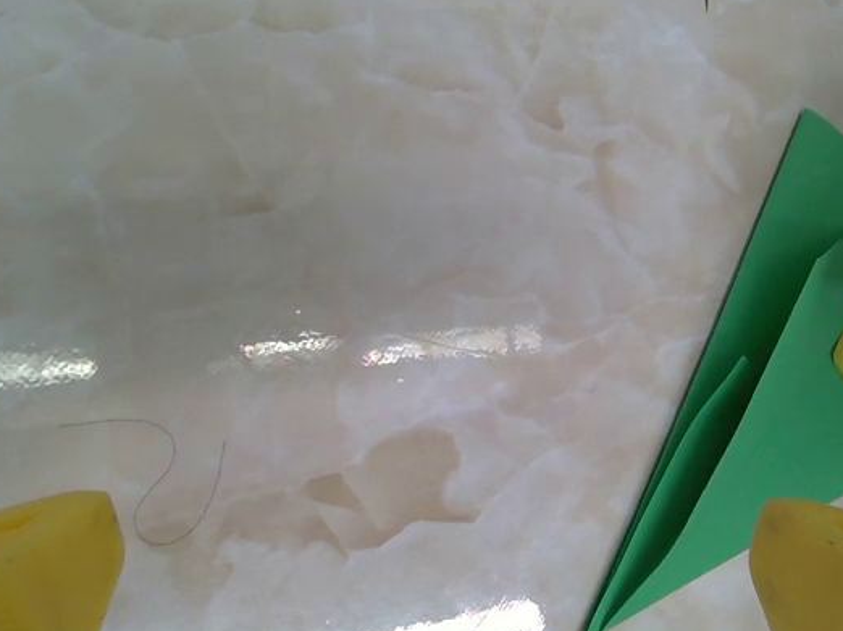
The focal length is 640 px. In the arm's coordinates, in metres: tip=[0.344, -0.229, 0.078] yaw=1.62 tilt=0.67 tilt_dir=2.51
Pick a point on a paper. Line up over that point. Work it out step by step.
Paper: at (806, 442)
Going straight down, the gripper lands at: (317, 450)
Gap right in the image: about 0.168 m
Gap up in the image: about -0.010 m
Image right, in the arm's axes = (cos(yaw), sin(yaw)) = (cos(1.62), sin(1.62)) = (-0.049, 0.999)
Image up, in the arm's axes = (-sin(yaw), cos(yaw)) = (-0.999, -0.049)
Move = gap right * image right + gap up * image up = 0.168 * (-0.049, 0.999) + (-0.010) * (-0.999, -0.049) = (0.002, 0.168) m
New position = tip + move = (0.344, -0.229) + (0.002, 0.168) = (0.346, -0.061) m
Distance to move = sqrt(0.002^2 + 0.168^2) = 0.168 m
Already lined up (within 0.02 m)? 0.168 >= 0.02, so no
